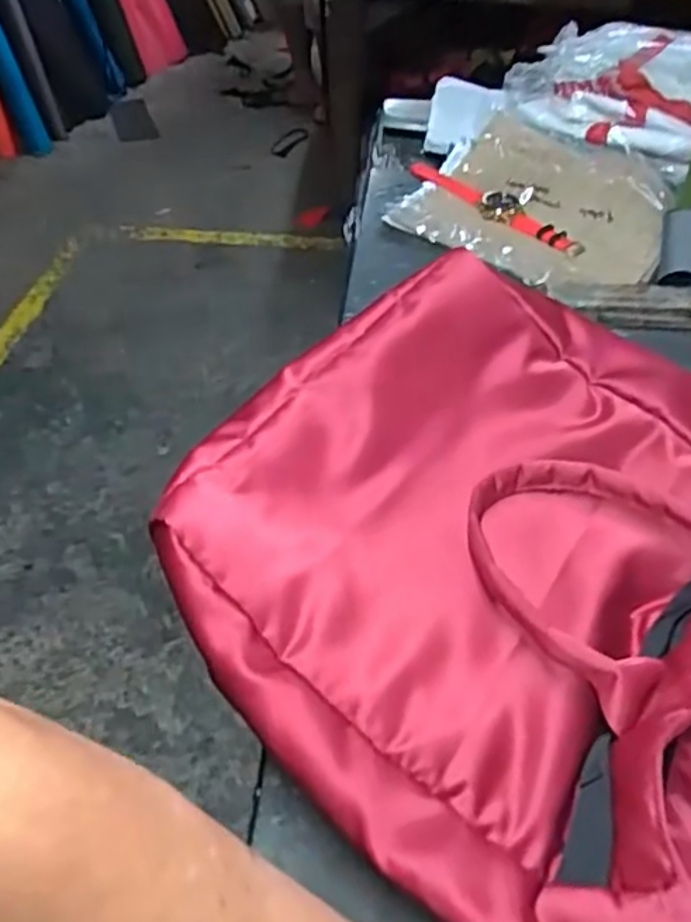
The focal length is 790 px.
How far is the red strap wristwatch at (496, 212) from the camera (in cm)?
98.4
